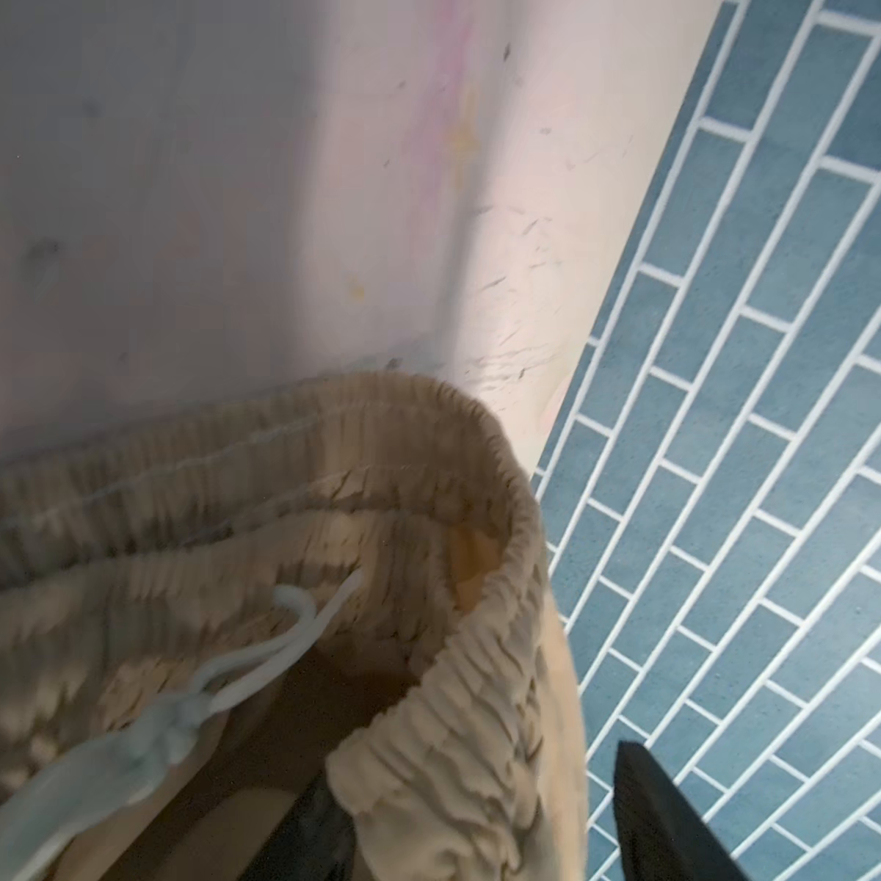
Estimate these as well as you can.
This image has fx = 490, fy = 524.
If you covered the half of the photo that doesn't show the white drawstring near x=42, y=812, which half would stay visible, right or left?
left
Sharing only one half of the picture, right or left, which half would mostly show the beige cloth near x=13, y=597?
left
